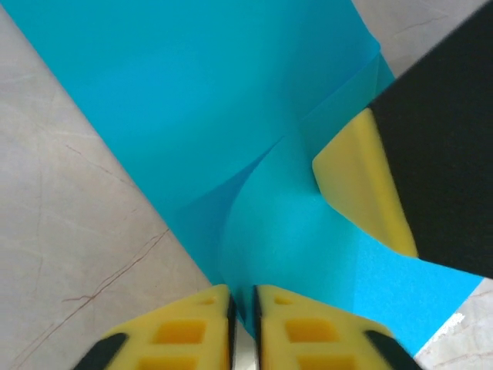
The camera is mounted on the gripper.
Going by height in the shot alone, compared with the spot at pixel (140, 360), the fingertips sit higher.
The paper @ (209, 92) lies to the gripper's left.
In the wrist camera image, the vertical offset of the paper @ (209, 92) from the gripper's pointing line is 5.7 centimetres up.
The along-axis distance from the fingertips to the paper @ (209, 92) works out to 2.9 centimetres.
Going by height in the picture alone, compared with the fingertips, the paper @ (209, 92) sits higher.
